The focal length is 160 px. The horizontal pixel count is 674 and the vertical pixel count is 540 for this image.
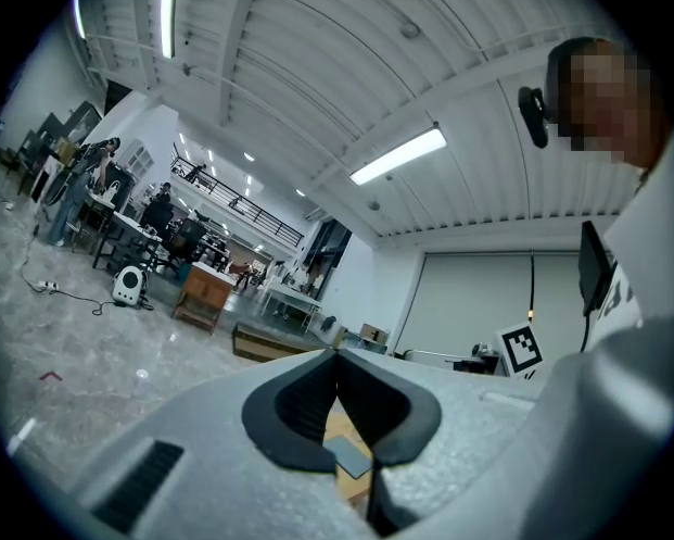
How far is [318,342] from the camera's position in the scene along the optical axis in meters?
3.077

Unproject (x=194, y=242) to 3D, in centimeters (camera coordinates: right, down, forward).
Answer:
(-252.9, -47.8, 234.9)

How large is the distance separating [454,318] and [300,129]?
10.990 feet

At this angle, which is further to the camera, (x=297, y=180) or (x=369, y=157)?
(x=297, y=180)

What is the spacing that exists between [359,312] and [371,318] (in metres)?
0.359

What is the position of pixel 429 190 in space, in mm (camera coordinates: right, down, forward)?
(1263, -1082, 1939)

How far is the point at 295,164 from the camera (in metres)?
2.496

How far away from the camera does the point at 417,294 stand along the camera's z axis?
105.57 inches

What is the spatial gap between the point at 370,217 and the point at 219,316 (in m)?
3.198

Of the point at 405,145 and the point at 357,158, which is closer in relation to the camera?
the point at 405,145

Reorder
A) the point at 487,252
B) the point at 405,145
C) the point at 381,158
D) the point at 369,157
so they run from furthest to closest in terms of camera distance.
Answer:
the point at 487,252, the point at 369,157, the point at 381,158, the point at 405,145

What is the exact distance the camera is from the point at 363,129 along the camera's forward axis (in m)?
1.529

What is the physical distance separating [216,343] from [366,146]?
3012 millimetres

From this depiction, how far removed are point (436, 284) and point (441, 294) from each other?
0.211 metres

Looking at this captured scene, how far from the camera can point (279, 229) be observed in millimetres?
5017

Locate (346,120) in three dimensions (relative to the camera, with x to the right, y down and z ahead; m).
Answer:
(0.115, -1.708, 1.470)

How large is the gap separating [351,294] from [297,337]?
1.508 metres

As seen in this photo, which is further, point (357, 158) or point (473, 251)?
point (473, 251)

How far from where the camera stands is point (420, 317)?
2457 millimetres

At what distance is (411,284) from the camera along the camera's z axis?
2689 mm

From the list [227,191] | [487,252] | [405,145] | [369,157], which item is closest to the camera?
[405,145]

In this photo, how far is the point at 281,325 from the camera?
3095mm

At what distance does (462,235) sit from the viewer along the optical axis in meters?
2.206
